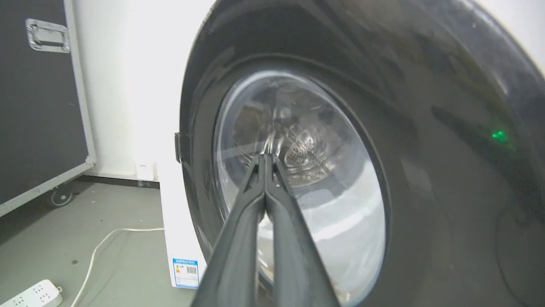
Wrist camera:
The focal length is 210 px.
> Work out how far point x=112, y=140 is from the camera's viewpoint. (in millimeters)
I'd estimate 1018 mm.
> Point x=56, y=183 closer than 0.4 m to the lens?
no
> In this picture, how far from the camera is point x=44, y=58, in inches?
About 27.8 in from the camera.
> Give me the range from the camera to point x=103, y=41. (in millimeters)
856 mm, roughly.
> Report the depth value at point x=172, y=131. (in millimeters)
427 mm or so.
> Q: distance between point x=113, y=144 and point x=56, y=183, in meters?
It's about 0.277 m.
